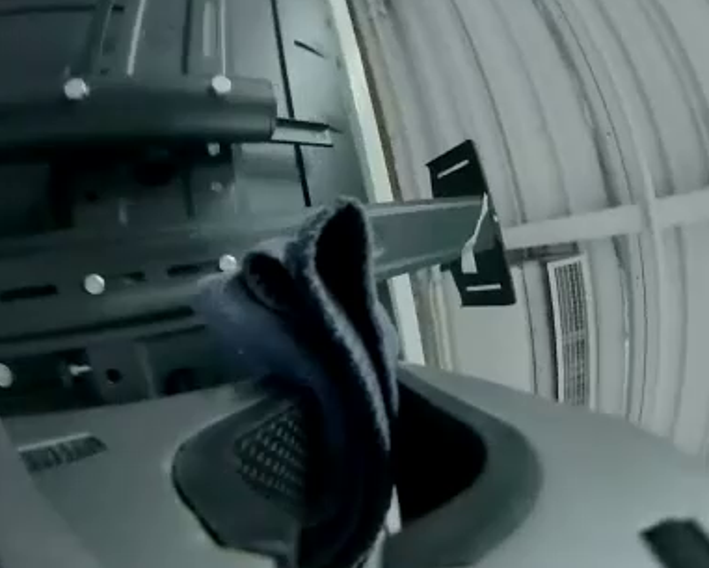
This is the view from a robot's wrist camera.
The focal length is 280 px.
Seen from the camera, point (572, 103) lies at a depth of 36.9 inches.
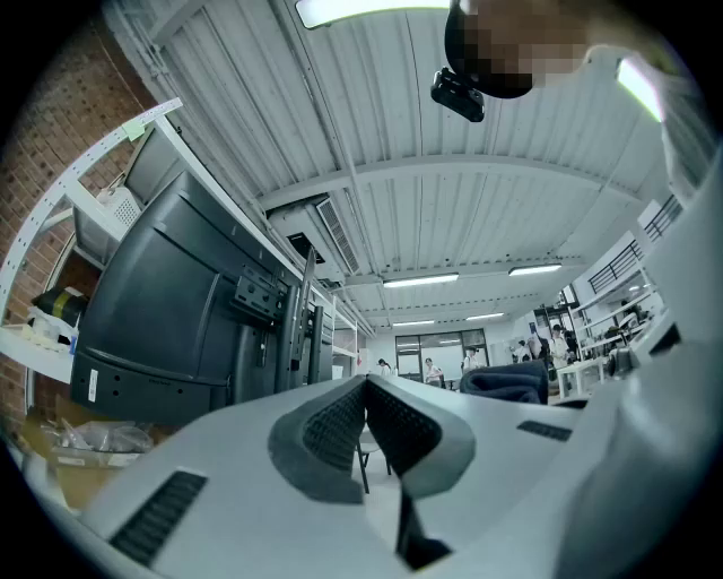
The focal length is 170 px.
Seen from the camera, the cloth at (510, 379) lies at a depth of 3.9 inches.
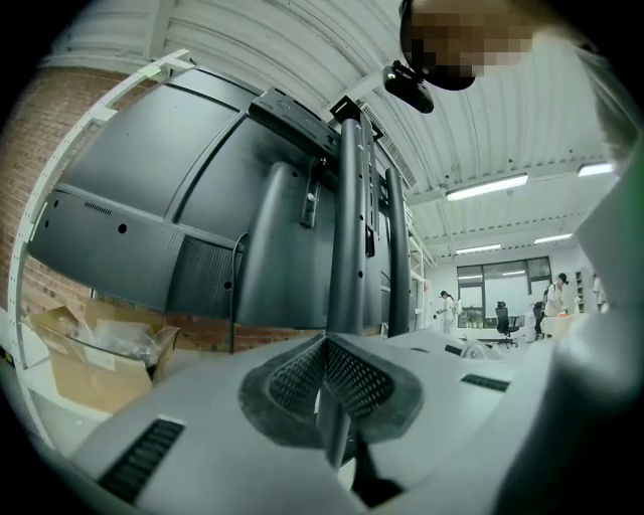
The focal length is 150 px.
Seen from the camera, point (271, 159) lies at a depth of 11.4 inches.
